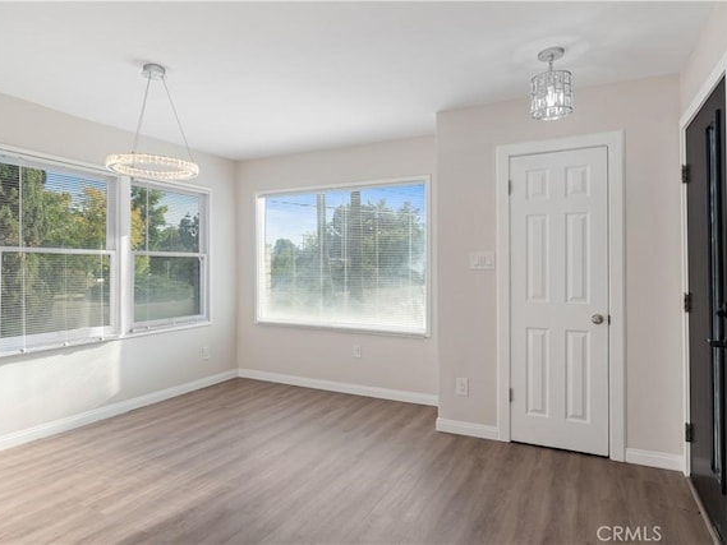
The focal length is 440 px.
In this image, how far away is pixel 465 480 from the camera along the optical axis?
107 inches

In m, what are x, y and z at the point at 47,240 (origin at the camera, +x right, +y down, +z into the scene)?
(-2.47, -0.25, 3.37)

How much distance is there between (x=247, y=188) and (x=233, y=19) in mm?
3073

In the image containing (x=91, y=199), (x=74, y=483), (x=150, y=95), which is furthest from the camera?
(x=91, y=199)

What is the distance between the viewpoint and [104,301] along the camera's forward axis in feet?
12.5

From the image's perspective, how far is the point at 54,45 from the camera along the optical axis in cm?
240

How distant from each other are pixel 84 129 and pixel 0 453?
2.56 m

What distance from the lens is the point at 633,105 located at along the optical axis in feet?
9.75

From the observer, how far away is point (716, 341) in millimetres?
2111

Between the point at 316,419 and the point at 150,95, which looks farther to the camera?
the point at 316,419

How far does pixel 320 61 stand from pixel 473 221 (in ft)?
5.33

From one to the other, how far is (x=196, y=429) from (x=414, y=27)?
3.26m

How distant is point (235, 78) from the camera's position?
9.41 ft

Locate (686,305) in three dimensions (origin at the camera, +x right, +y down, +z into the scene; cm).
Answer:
(196, 20, 273)

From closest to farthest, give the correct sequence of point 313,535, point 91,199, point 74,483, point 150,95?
1. point 313,535
2. point 74,483
3. point 150,95
4. point 91,199

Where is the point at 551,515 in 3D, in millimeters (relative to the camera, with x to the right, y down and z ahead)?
(986, 1278, 2343)

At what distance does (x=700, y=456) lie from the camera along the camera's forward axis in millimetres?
2492

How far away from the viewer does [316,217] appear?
4.85 metres

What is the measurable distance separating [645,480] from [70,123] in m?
4.86

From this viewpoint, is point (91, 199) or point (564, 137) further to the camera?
point (91, 199)

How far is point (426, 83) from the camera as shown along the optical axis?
3000 mm

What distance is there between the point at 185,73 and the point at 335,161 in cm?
205

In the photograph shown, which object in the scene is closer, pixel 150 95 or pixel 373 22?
pixel 373 22
